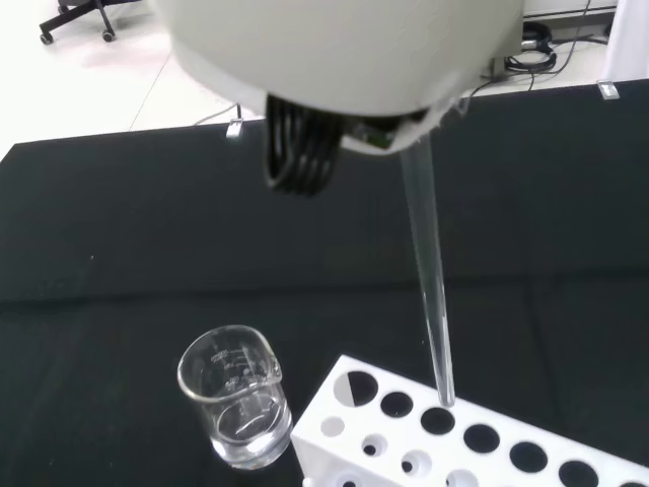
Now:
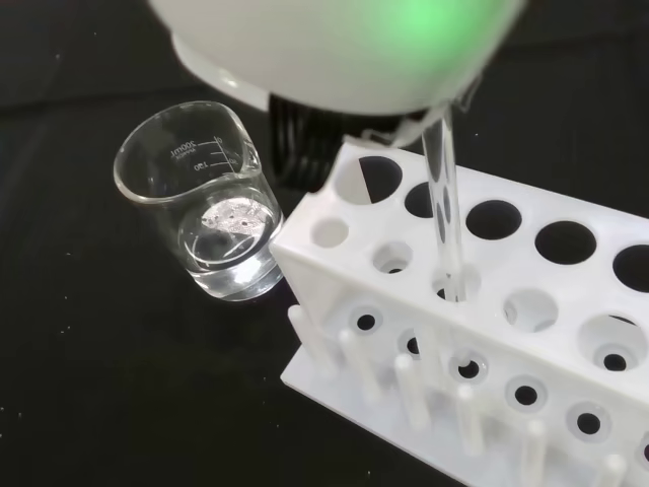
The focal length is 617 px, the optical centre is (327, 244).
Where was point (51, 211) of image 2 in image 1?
[93, 391]
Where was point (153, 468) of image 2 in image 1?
out of view
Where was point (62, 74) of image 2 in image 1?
[97, 273]
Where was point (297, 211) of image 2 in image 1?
[307, 410]
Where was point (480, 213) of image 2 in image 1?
[429, 416]
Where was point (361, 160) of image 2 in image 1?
[349, 374]
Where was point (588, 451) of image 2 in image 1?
out of view
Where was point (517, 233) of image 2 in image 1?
[452, 431]
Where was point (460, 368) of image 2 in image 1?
out of view
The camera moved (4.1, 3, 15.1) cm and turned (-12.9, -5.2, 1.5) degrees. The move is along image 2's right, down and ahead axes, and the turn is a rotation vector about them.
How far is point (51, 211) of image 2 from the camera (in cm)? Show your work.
Match in image 1: (93, 391)
Lens distortion: small
With the camera's turn undone = (93, 391) rotated by (12.9, 5.2, -1.5) degrees = (163, 252)
Shift in x = 163 - 51 = 112 px
Pixels from centre = 163 - 327 = -164 px
Depth = (focal length * move right - pixels from centre * move ahead) / shift = (617 * 4.1 - (-164) * 15.1) / 112 = (2529.7 - (-2476.4)) / 112 = 5006.1 / 112 = 44.7 cm
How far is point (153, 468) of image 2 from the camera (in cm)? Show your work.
Match in image 1: out of view, so can't triangulate
Depth: about 31.8 cm
